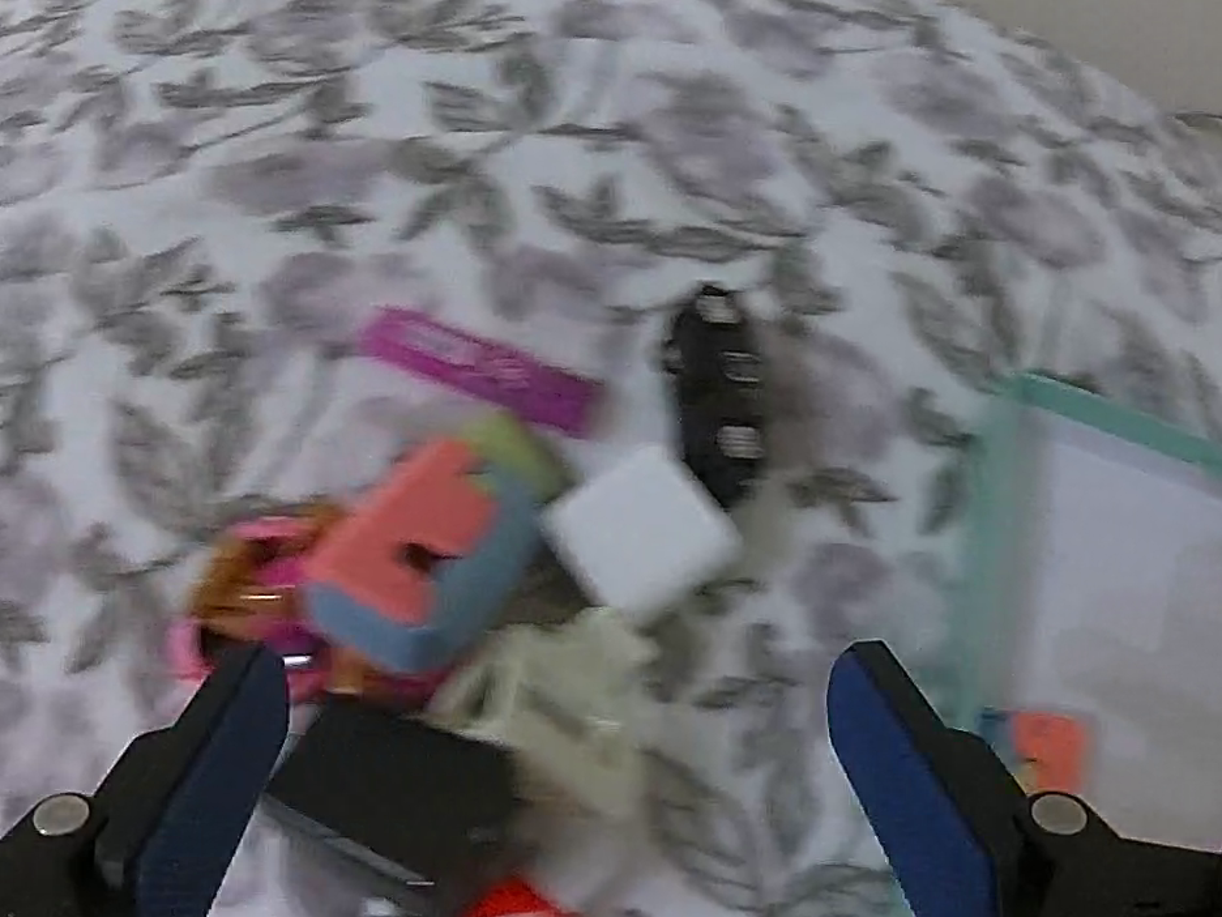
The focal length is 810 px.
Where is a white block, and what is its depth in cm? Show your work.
Position in the image: (639, 533)
Opposite edges: (578, 579), (702, 491)
Size in pixels = sqrt((702 - 578)**2 + (579 - 491)**2) = 152 px
Real size ~ 4.3 cm
Distance = focal length * real size / size in pixels = 810 * 4.3 / 152 = 22.9 cm
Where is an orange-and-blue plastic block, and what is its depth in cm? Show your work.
Position in the image: (414, 575)
Opposite edges: (365, 498), (490, 622)
Size in pixels = sqrt((490 - 365)**2 + (622 - 498)**2) = 176 px
Real size ~ 4.3 cm
Distance = focal length * real size / size in pixels = 810 * 4.3 / 176 = 19.8 cm
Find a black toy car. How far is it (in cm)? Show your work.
Position in the image: (712, 362)
Opposite edges: (676, 403), (763, 387)
Size in pixels = sqrt((763 - 676)**2 + (403 - 387)**2) = 88 px
Real size ~ 2.7 cm
Distance = focal length * real size / size in pixels = 810 * 2.7 / 88 = 24.9 cm
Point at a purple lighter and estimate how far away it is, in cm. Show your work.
Position in the image: (552, 397)
Opposite edges: (368, 322), (590, 413)
Size in pixels = sqrt((590 - 368)**2 + (413 - 322)**2) = 240 px
Real size ~ 8.0 cm
Distance = focal length * real size / size in pixels = 810 * 8.0 / 240 = 27.0 cm
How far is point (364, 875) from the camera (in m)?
0.154
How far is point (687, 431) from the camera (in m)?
0.244
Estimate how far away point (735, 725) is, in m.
0.220
